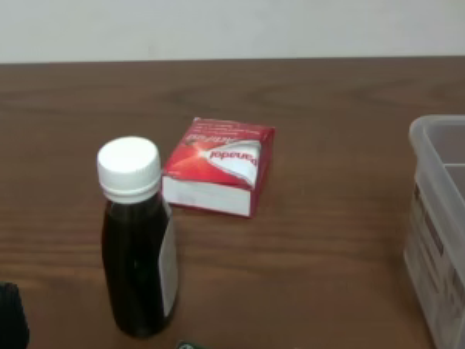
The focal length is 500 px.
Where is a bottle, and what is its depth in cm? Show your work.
Pixel: (139, 229)
Endpoints: (102, 239), (173, 234)
Apparent span = sqrt((173 - 102)^2 + (239 - 234)^2) = 71 px
True span: about 3.8 cm
Depth = focal length * true span / apparent span = 500 * 3.8 / 71 = 26.8 cm
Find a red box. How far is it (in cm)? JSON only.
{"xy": [221, 156], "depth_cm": 37.7}
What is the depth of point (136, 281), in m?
0.261
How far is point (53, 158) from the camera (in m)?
0.436
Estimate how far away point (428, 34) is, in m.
0.619
